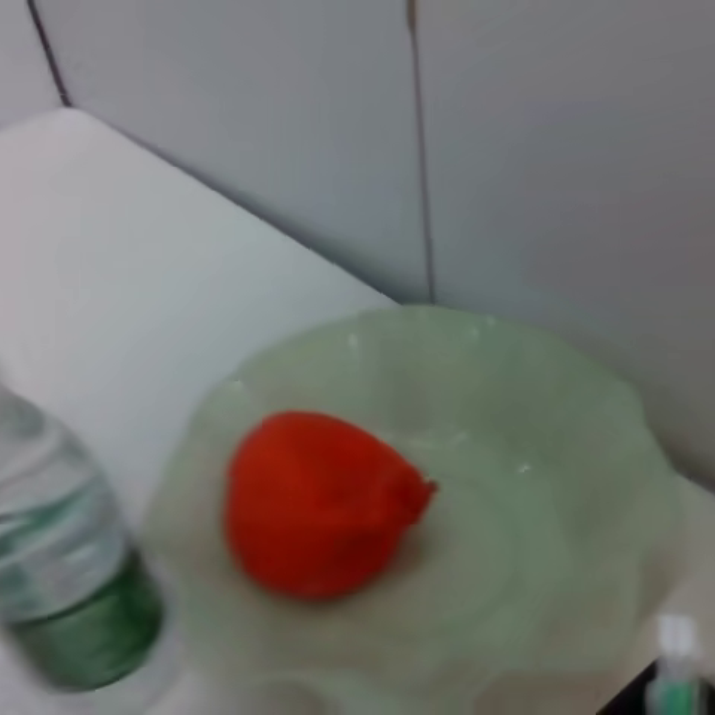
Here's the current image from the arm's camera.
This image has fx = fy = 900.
In the depth comparison of the pale green fruit plate and the green-and-white glue stick, the closer one is the green-and-white glue stick.
In the depth comparison of the red-orange orange and the bottle, the closer one is the bottle.
The physical width of the red-orange orange comes out to 80 mm.
